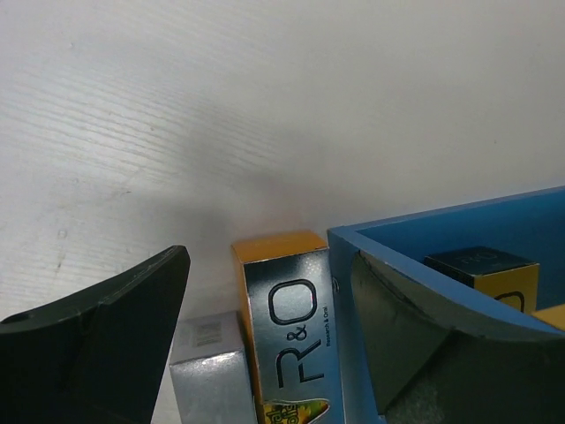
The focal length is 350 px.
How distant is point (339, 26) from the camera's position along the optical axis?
20.0 centimetres

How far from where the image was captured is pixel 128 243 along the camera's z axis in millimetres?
195

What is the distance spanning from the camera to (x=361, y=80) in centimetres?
20.8

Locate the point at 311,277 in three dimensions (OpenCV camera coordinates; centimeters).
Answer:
(1.6, 3.2, 18.0)

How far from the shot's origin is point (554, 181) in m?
0.25

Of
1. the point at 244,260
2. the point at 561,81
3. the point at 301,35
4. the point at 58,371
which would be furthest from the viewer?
the point at 561,81

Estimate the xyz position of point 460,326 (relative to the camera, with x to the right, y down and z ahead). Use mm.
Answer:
(37, 23, 71)

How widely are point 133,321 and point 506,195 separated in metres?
0.26

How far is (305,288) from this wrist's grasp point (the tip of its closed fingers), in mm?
41

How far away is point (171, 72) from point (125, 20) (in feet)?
0.11

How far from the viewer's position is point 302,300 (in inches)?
7.12

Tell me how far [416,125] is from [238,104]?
11.4 centimetres

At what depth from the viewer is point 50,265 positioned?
18.7 cm

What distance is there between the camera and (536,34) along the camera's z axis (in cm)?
23.0

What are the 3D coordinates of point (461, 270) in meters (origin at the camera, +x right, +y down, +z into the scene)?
(0.105, 0.032, 0.201)

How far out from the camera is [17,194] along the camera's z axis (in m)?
0.18

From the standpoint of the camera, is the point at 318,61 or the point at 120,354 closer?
the point at 120,354

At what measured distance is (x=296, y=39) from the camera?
0.643 feet

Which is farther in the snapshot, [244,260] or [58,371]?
[244,260]

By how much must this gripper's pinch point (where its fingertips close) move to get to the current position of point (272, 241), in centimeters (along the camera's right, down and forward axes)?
(0.0, -0.2, 5.2)

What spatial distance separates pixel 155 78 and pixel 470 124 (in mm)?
199

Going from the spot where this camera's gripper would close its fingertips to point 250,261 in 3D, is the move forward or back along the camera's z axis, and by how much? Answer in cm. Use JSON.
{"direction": "forward", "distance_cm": 2.2}

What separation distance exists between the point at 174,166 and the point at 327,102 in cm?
9.7

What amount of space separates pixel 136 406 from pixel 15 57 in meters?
0.17

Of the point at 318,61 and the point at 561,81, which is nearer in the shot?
the point at 318,61

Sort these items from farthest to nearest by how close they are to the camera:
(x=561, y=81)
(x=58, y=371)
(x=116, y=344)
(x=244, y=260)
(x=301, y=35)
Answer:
(x=561, y=81), (x=301, y=35), (x=244, y=260), (x=116, y=344), (x=58, y=371)

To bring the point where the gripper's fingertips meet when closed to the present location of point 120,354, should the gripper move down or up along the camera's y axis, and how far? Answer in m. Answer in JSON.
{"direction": "down", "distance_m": 0.019}
